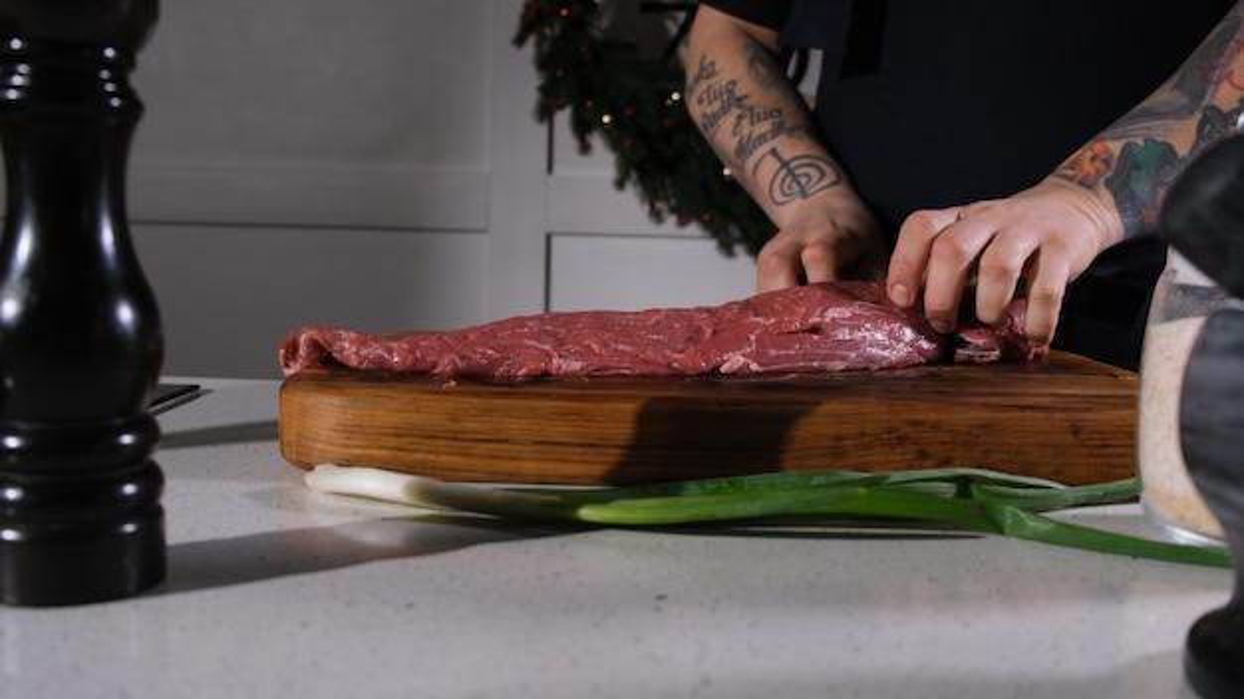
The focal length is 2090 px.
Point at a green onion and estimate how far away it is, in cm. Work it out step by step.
Pixel: (791, 505)
Opposite edges: (307, 481), (1229, 553)
Size in pixels = √((1229 - 307)² + (553 - 481)²) = 925 px
Real size ≈ 39.1 cm
Distance = focal length × real size / size in pixels = 2090 × 39.1 / 925 = 88.3 cm
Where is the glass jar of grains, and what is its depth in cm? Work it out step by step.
Pixel: (1165, 400)
Opposite edges: (1171, 537), (1173, 251)
Size in pixels = √((1173 - 1171)² + (537 - 251)²) = 286 px
Real size ≈ 12.2 cm
Distance = focal length × real size / size in pixels = 2090 × 12.2 / 286 = 89.2 cm
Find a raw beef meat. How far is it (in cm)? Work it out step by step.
Pixel: (656, 342)
Opposite edges: (281, 354), (1002, 348)
Size in pixels = √((1002 - 281)² + (354 - 348)²) = 721 px
Real size ≈ 40.0 cm
Distance = focal length × real size / size in pixels = 2090 × 40.0 / 721 = 116.0 cm
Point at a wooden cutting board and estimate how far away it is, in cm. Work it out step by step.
Pixel: (716, 423)
Opposite edges: (281, 429), (1133, 418)
Size in pixels = √((1133 - 281)² + (429 - 418)²) = 852 px
Real size ≈ 41.5 cm
Distance = focal length × real size / size in pixels = 2090 × 41.5 / 852 = 101.8 cm
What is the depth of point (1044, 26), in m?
1.424
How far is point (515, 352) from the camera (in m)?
1.114
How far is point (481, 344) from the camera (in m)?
1.120
